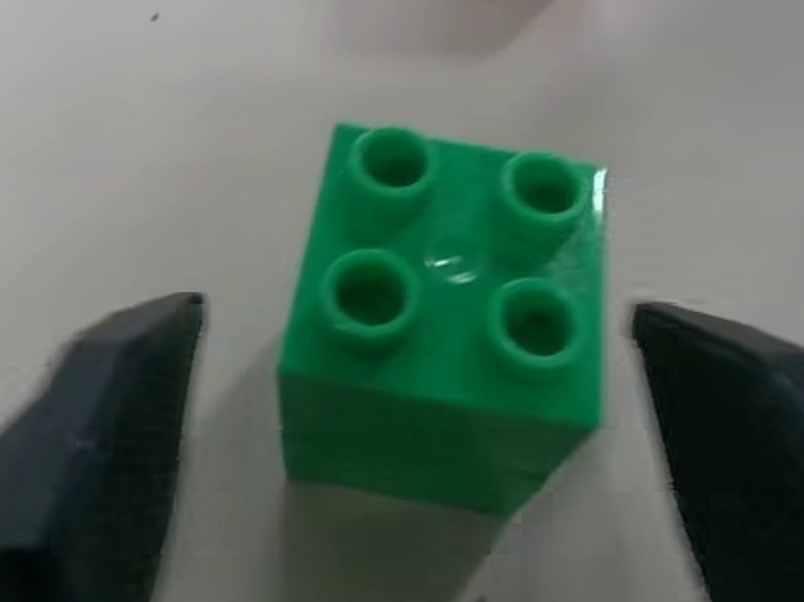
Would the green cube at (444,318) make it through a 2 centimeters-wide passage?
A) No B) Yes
A
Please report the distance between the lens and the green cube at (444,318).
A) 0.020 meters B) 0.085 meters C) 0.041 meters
B
